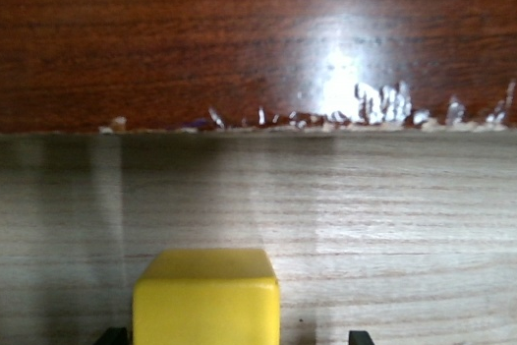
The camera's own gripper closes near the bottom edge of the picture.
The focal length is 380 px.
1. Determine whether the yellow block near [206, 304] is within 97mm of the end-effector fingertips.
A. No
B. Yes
B.
